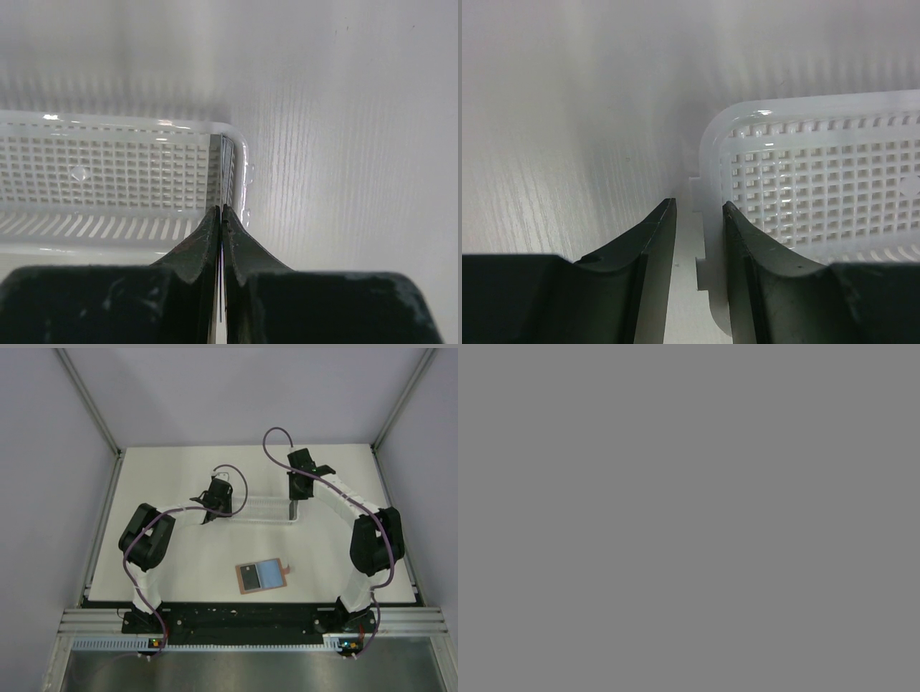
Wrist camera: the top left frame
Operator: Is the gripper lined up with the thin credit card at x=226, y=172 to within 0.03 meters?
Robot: No.
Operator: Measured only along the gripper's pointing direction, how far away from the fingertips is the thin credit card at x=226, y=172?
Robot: 0.07 meters.
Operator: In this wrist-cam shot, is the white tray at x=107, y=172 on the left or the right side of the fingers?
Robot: Left.
